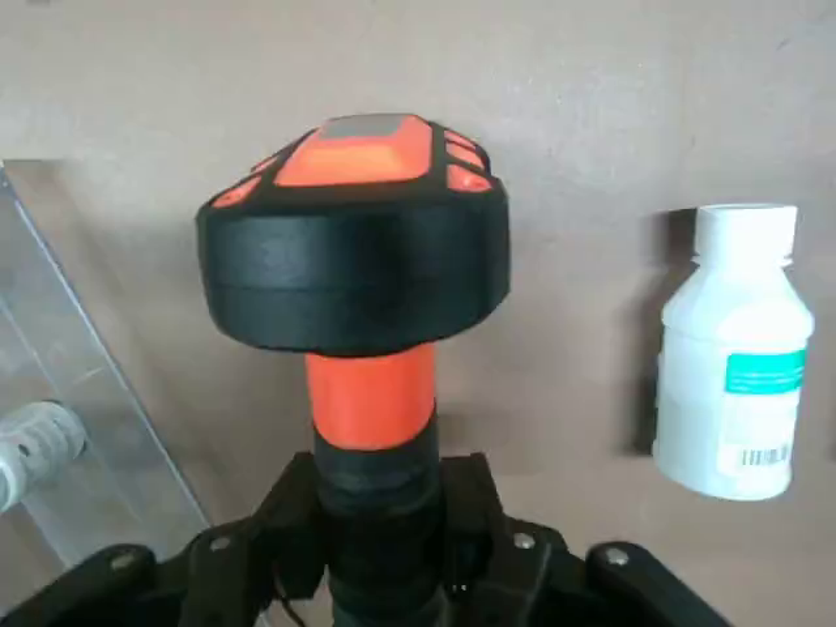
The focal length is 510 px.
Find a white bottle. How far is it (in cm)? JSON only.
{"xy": [738, 325], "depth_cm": 16.3}
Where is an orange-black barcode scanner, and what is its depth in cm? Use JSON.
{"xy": [355, 251], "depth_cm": 7.5}
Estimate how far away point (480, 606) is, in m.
0.082
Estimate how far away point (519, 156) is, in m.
0.187
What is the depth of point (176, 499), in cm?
22.7
